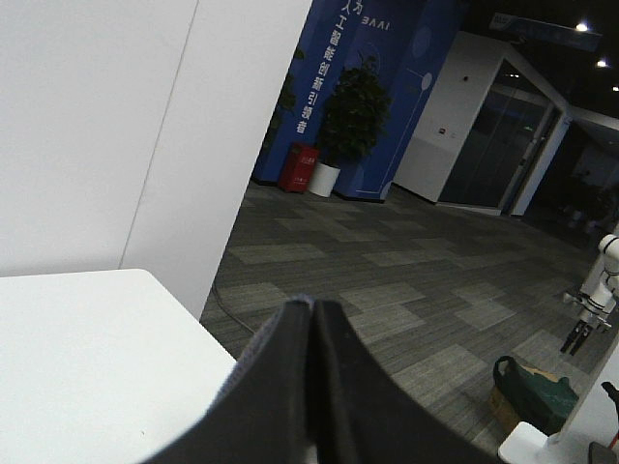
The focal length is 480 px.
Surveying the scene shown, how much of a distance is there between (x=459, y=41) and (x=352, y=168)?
266.1 centimetres

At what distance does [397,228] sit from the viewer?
18.132 ft

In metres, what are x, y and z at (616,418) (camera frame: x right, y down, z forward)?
(0.959, 0.645, 1.491)

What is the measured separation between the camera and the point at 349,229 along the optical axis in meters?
4.851

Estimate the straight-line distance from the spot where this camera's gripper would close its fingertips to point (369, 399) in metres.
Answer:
0.046

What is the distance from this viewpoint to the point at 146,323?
1066 mm

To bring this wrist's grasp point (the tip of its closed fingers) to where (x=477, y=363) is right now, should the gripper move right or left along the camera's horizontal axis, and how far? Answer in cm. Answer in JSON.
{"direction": "right", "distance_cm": 107.2}

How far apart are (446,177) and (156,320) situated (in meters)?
6.534

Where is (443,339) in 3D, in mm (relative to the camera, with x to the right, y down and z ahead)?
(902, 861, 3193)

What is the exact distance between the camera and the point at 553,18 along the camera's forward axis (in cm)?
642.2

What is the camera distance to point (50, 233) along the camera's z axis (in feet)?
3.595

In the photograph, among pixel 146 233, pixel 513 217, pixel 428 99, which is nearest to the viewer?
pixel 146 233

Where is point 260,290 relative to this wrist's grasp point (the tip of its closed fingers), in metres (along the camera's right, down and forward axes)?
(-0.294, 0.465, 2.844)

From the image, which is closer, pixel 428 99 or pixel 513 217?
pixel 428 99

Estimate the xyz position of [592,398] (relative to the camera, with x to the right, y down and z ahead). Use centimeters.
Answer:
(90.3, 59.8, 152.8)

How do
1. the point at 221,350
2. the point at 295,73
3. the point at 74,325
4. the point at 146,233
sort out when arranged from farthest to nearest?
the point at 295,73 > the point at 146,233 > the point at 221,350 > the point at 74,325

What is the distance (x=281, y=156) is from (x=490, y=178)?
3880 millimetres

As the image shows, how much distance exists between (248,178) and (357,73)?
177.98 inches

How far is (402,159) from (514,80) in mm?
1949

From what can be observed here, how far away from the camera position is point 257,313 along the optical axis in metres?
2.690

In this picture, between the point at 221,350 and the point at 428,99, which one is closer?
the point at 221,350

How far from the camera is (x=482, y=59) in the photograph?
681.9 cm

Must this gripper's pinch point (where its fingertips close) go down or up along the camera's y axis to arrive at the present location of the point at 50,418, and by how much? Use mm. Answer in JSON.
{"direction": "down", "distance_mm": 291}

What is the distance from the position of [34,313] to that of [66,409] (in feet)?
0.894

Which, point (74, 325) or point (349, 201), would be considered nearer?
point (74, 325)

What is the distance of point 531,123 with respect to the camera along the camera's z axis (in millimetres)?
7628

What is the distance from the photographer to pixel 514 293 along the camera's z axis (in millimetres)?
4696
